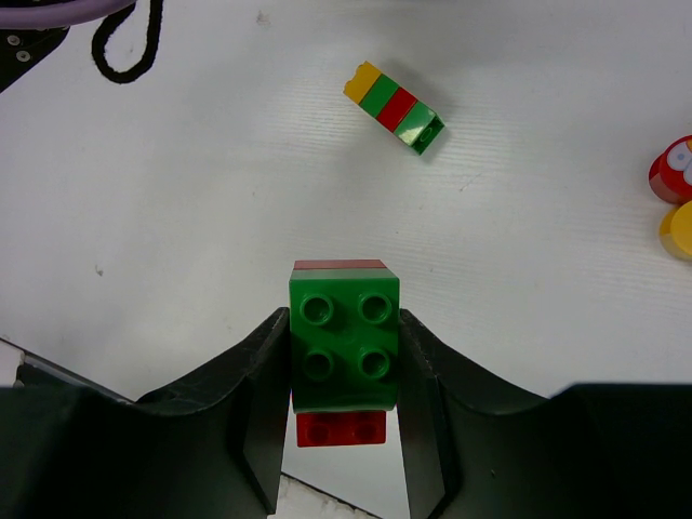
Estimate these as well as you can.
* **the green two-by-two brick seen at (375, 92) width estimate (cm):** 3.0
* **the green lego seen at (422, 124) depth estimate (cm):** 32.3
* **max dimension of the green two-by-two brick seen at (375, 92) (cm):** 8.3
